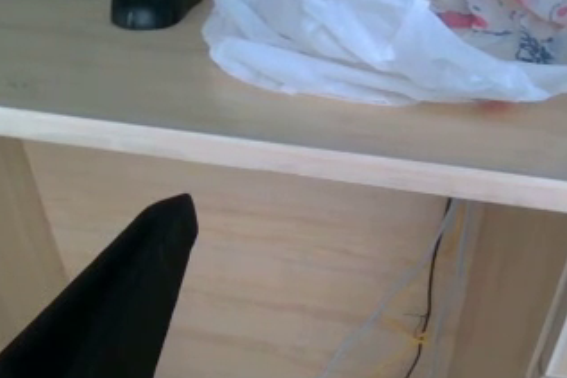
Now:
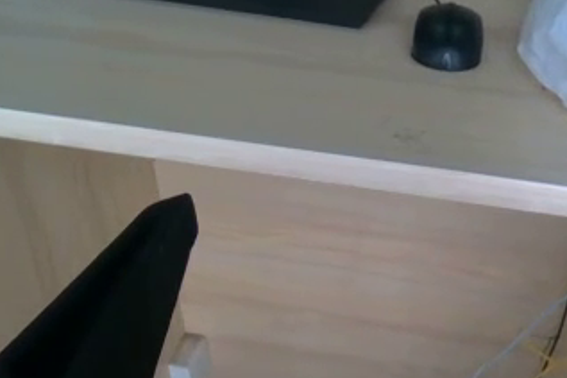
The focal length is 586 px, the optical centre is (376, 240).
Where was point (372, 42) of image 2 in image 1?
[85, 5]
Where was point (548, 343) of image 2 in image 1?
[419, 320]
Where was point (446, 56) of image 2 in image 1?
[134, 16]
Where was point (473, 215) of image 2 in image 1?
[326, 192]
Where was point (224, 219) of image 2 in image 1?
[96, 196]
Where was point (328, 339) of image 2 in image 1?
[213, 317]
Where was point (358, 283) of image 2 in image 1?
[231, 261]
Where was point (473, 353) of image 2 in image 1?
[350, 332]
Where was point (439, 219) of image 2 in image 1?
[294, 196]
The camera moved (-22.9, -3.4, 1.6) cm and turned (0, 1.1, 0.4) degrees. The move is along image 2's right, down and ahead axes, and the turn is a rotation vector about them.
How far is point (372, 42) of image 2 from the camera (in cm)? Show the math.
Same point in image 1: (85, 5)
Lens distortion: small
Without the rotation = (85, 5) rotated by (0, -1.1, -0.4) degrees = (69, 5)
Parallax in x = 69 − 372 = -303 px
Pixels from centre = 69 − 376 = -307 px
Depth = (focal length × move right − pixels from centre × move ahead) ÷ parallax = (586 × (-22.9) − (-307) × 1.6) ÷ (-303) = (-13419.4 − (-491.2)) ÷ (-303) = -12928.2 ÷ (-303) = 42.7 cm
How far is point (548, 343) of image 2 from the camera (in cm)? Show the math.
Same point in image 1: (419, 320)
Lens distortion: small
Without the rotation = (419, 320) rotated by (0, -1.1, -0.4) degrees = (408, 320)
Parallax in x = 408 − 548 = -140 px
Pixels from centre = 408 − 376 = 32 px
Depth = (focal length × move right − pixels from centre × move ahead) ÷ parallax = (586 × (-22.9) − 32 × 1.6) ÷ (-140) = (-13419.4 − 51.2) ÷ (-140) = -13470.6 ÷ (-140) = 96.2 cm
